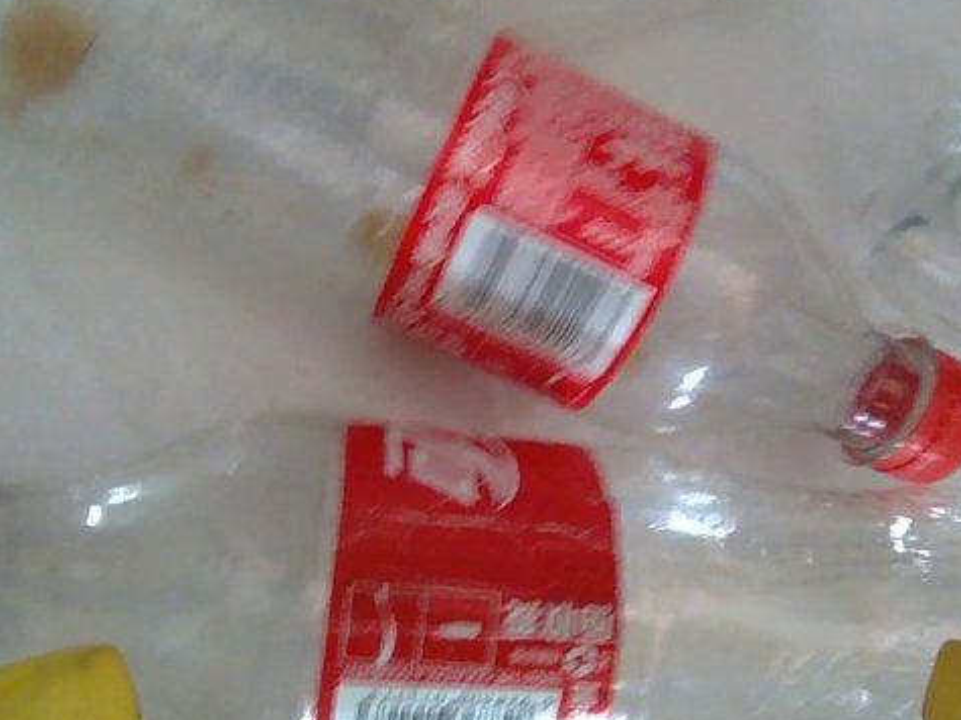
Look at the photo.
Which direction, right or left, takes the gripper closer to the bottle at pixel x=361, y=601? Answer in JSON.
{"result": "left"}

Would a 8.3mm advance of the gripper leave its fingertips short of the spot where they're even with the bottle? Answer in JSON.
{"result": true}

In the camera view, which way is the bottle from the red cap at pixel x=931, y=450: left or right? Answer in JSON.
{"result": "left"}

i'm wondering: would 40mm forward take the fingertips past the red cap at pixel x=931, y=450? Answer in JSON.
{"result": false}

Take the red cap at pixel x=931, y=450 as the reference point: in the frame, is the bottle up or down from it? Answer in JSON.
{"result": "down"}

